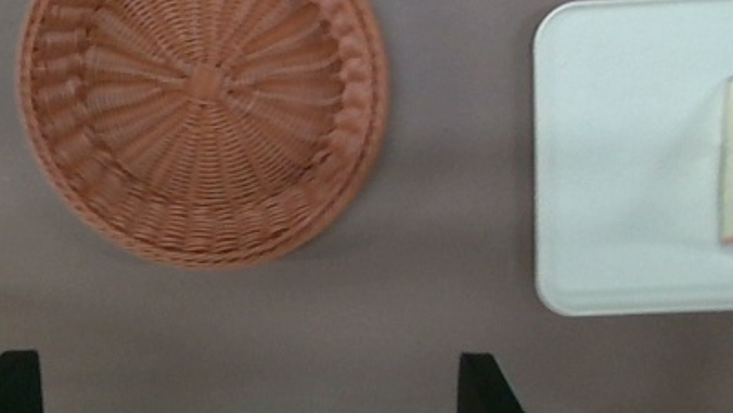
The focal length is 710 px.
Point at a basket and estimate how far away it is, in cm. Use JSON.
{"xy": [203, 70], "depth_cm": 58.9}
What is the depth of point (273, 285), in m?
0.633
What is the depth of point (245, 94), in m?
0.590
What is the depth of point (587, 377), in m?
0.625
